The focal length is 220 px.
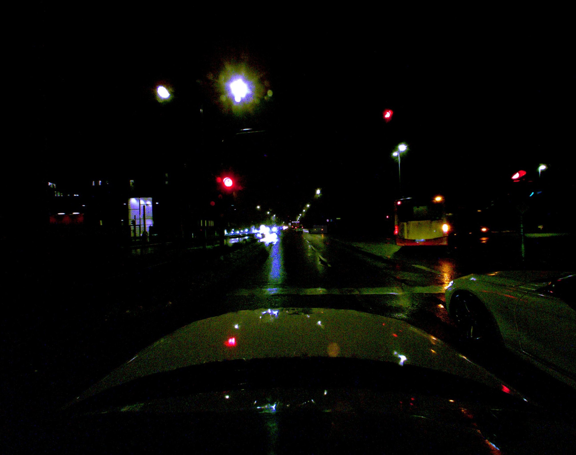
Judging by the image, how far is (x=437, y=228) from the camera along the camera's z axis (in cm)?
1124

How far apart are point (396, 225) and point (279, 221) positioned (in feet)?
103

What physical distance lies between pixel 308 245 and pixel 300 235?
29.5 m

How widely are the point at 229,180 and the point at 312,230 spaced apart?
38.4 meters

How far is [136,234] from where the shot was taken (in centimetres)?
2777

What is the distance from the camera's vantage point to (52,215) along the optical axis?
297cm

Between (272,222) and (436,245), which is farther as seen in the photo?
(272,222)

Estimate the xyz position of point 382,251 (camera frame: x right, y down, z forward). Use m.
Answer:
(5.18, 1.45, 12.34)

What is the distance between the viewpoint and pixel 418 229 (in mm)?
11681

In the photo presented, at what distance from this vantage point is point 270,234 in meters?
49.8

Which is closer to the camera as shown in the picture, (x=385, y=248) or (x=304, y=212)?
(x=385, y=248)

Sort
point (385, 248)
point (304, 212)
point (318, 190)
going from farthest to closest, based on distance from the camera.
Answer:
point (304, 212)
point (318, 190)
point (385, 248)

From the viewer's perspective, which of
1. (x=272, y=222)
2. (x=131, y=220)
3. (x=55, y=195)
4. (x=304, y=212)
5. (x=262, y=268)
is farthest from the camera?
(x=304, y=212)

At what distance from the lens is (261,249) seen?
528 inches

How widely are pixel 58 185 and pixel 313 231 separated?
4373 cm

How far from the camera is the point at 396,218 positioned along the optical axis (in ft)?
40.1

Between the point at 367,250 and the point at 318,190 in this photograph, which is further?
the point at 318,190

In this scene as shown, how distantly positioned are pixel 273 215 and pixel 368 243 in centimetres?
2716

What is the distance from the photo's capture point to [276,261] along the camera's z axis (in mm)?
9667

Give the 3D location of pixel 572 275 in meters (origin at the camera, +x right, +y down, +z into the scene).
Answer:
(2.58, 0.45, 1.98)

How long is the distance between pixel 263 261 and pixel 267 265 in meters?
1.27

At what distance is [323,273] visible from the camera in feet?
23.4

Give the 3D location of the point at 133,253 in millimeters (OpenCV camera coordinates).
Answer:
(-7774, 1316, 10565)
